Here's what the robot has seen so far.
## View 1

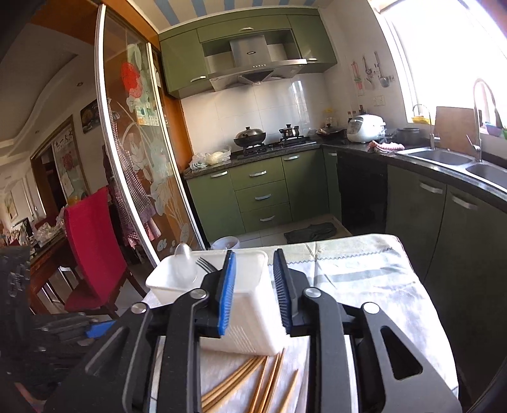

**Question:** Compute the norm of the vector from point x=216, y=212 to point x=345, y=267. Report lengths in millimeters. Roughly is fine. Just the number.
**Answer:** 1548

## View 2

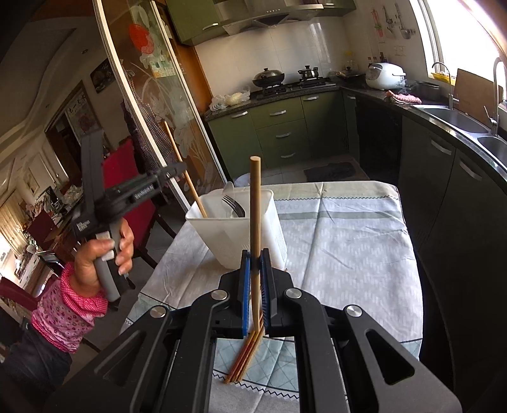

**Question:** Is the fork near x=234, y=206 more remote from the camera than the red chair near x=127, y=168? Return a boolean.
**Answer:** false

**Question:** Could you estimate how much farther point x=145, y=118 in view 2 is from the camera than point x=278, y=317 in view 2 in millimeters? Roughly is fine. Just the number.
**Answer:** 779

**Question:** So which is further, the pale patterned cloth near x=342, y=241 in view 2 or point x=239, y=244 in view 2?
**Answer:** pale patterned cloth near x=342, y=241 in view 2

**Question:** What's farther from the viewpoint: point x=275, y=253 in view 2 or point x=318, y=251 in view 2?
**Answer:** point x=318, y=251 in view 2

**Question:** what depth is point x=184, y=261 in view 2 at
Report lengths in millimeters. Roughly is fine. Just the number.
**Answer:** 462

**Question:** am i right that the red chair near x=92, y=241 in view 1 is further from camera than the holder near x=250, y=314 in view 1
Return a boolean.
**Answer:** true

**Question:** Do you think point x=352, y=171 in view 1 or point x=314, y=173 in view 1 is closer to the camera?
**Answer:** point x=352, y=171 in view 1

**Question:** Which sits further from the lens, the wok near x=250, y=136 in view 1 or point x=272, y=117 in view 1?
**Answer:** point x=272, y=117 in view 1

